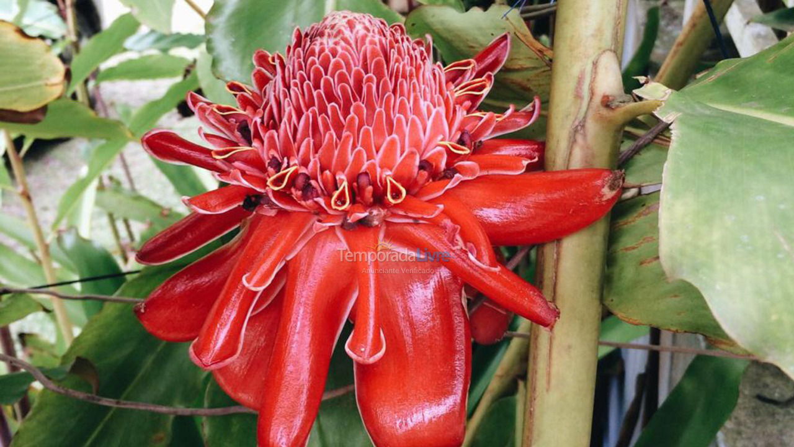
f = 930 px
Please check if the red petal at (540,203)'s width goes beyond 0.011 meters. (yes/no)
yes
From this photo, how wide is the black wire at (85,279)? Tell me briefly.
About 0.002 meters, judging by the image.
Work out whether the thin twig at (657,347) or the black wire at (85,279) is the more distant one. Answer in a sentence.
It would be the black wire.
From the camera, how far is the red petal at (540,203)? Tell me briefly.
Around 0.330 meters.
